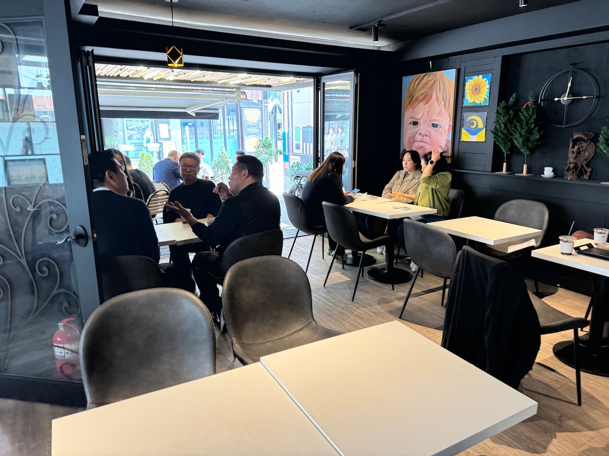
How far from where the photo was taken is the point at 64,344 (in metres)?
2.38

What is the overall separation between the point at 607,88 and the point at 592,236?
1388 mm

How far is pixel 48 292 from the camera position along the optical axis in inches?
91.4

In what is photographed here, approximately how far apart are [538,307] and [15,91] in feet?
10.2

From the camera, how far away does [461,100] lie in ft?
16.0

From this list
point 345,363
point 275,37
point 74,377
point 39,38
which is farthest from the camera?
point 275,37

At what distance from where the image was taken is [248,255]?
8.50 feet

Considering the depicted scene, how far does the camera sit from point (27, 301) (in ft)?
7.60

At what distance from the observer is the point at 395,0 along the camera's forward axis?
3.65 metres

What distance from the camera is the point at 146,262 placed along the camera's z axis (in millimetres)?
2311

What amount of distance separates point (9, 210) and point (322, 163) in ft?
9.56

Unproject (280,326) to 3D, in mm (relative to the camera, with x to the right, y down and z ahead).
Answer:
(-119, 496, 2035)

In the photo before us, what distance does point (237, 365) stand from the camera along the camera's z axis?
2617 millimetres

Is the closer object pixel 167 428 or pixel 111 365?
pixel 167 428

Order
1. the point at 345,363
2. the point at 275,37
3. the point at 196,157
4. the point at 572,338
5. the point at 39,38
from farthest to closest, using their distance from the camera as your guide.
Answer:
the point at 275,37 > the point at 196,157 > the point at 572,338 > the point at 39,38 > the point at 345,363

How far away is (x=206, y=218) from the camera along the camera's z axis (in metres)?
3.66

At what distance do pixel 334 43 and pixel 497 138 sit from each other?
2.44 metres

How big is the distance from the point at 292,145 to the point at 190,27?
838cm

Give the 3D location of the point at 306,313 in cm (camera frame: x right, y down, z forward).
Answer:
(1, 44, 209)

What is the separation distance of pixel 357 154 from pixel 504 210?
2.21m

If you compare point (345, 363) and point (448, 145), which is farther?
point (448, 145)

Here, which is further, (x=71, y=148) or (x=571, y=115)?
(x=571, y=115)

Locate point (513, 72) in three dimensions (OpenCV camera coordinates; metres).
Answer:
(2.30, -1.71, 4.45)
